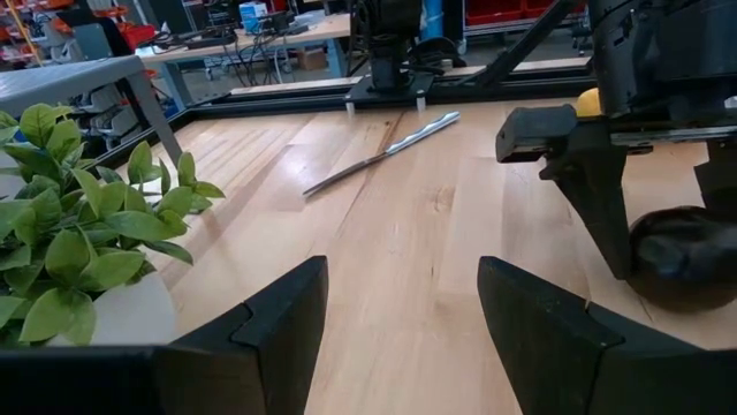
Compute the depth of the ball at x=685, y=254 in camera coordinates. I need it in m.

Approx. 0.190 m.

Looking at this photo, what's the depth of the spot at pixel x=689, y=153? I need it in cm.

Approx. 33.2 cm.

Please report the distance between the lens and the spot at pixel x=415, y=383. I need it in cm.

Approx. 19.7 cm.

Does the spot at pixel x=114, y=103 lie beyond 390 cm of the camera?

No.

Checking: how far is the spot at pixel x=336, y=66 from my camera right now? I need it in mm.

Approx. 2140 mm.

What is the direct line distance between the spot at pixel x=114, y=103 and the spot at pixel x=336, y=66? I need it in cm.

Approx. 171.0 cm.

